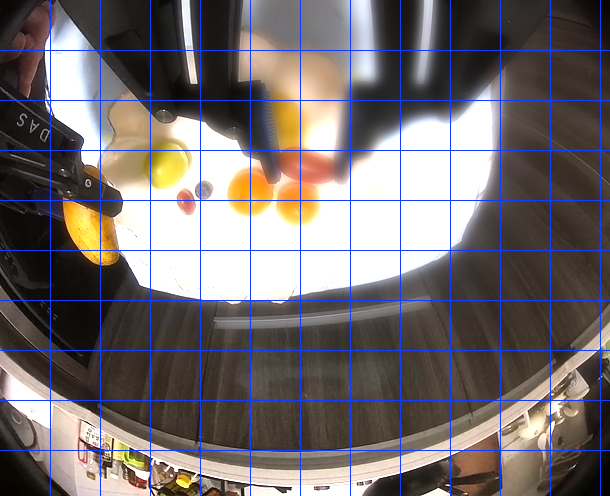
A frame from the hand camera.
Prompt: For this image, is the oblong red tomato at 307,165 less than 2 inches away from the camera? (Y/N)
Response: N

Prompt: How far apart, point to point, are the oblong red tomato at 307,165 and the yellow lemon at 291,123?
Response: It's about 3.2 inches.

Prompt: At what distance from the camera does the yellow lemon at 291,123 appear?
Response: It's roughly 6.6 inches from the lens.

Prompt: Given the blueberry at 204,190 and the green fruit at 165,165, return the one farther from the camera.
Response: That would be the blueberry.

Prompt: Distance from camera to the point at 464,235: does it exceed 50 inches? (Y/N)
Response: N

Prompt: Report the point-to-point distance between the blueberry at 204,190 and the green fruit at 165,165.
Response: Roughly 2.3 inches.

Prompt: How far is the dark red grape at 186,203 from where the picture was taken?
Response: Roughly 9.4 inches from the viewpoint.

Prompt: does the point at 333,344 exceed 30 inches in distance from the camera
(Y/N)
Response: N

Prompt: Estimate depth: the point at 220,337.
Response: I'd estimate 20.4 inches.

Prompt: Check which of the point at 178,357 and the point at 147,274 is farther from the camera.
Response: The point at 178,357 lies farther out.

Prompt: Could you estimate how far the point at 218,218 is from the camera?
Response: It's 10.6 inches away.

